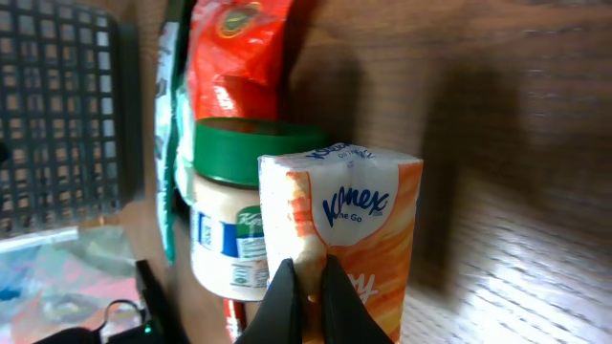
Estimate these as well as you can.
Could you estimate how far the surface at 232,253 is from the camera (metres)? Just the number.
0.140
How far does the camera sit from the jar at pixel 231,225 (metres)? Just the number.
0.137
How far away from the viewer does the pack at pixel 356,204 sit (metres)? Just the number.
0.097
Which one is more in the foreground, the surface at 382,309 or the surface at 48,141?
surface at 382,309
